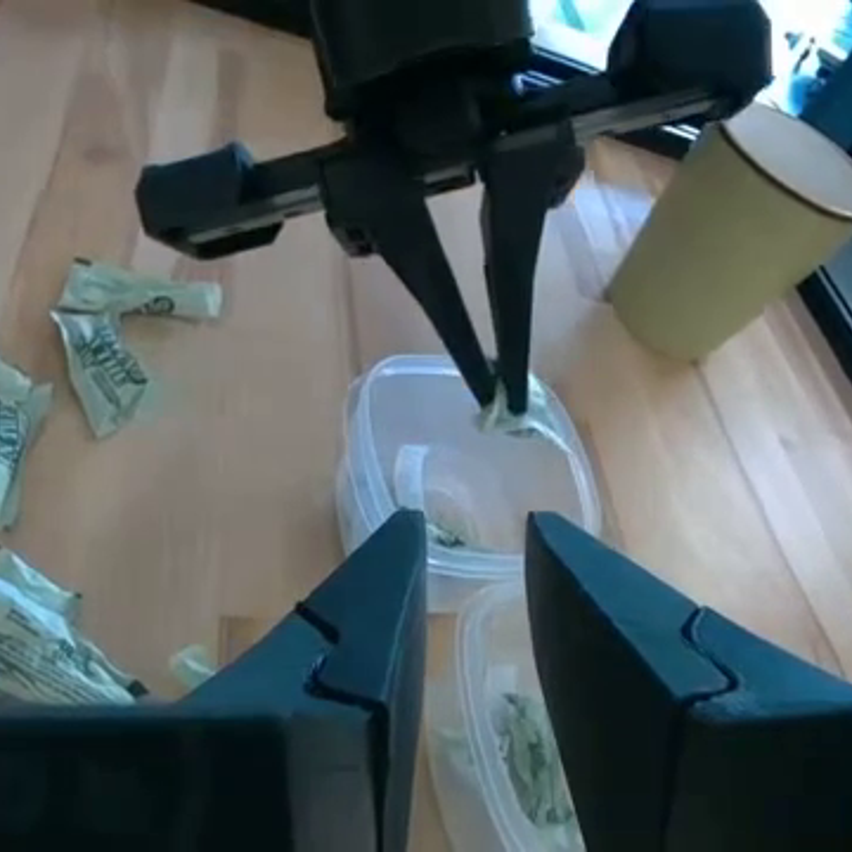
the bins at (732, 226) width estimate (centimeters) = 8.5
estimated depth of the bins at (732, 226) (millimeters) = 380
